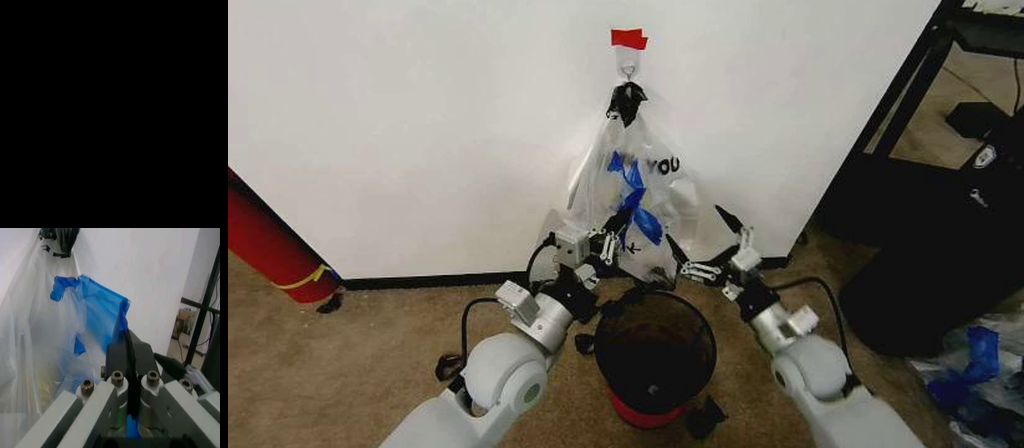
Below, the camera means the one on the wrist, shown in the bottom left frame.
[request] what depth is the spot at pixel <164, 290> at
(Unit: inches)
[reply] 20.0
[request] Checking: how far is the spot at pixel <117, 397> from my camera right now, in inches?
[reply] 3.2
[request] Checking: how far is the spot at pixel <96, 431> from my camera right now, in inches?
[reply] 2.4
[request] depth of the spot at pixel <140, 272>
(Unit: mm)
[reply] 414
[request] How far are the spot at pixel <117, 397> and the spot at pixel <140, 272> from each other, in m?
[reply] 0.378
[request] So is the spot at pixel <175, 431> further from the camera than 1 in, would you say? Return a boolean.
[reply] True
